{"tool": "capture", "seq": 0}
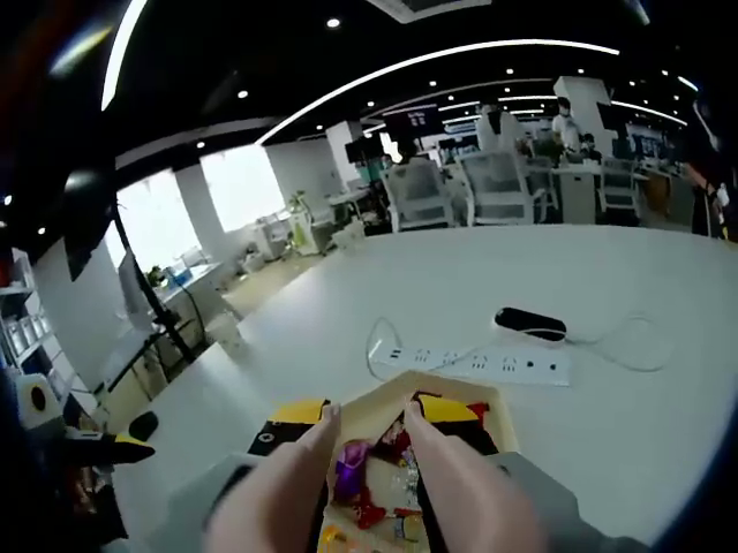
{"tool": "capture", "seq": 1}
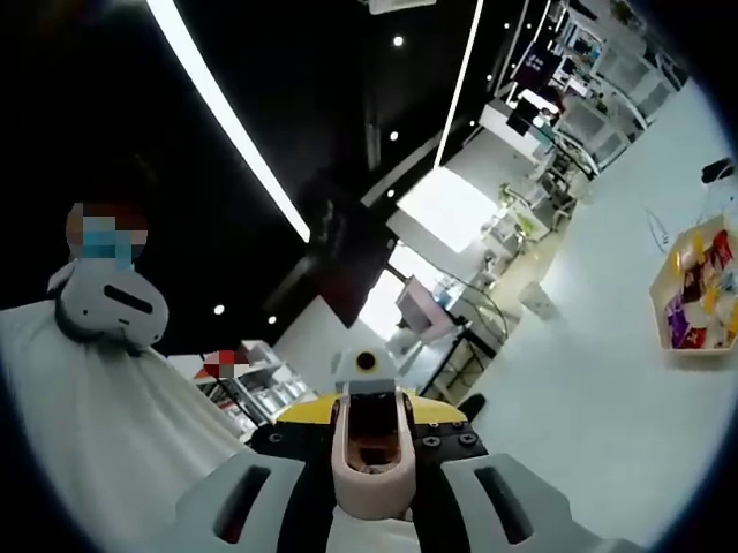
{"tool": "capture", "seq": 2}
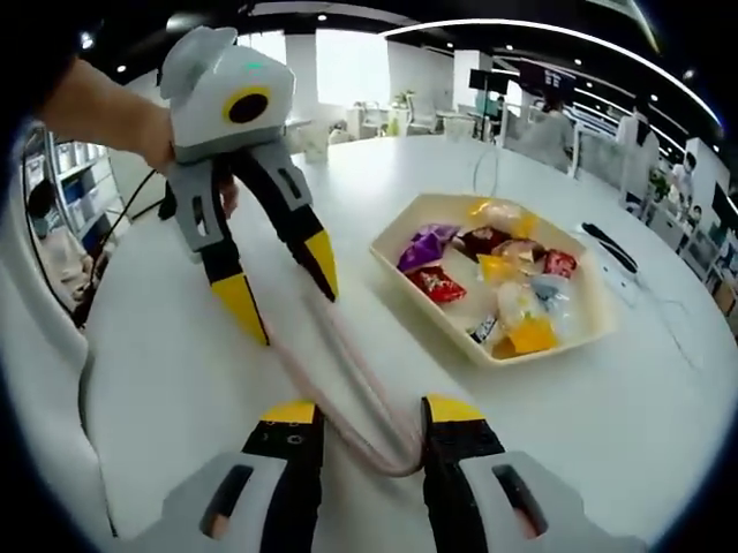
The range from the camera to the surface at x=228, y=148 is 11.8 cm.
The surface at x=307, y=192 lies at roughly 16.2 cm from the camera.
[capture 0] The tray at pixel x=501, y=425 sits 19.0 cm from the camera.
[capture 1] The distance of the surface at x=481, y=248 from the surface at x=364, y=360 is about 514.7 cm.
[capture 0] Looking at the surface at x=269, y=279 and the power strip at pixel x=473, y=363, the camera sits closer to the power strip at pixel x=473, y=363.
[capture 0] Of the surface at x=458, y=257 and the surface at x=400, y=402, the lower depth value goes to the surface at x=400, y=402.
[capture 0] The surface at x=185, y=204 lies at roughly 334.7 cm from the camera.
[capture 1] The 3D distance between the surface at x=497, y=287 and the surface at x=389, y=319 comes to 207.6 cm.
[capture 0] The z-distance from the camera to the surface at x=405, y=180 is 180.0 cm.
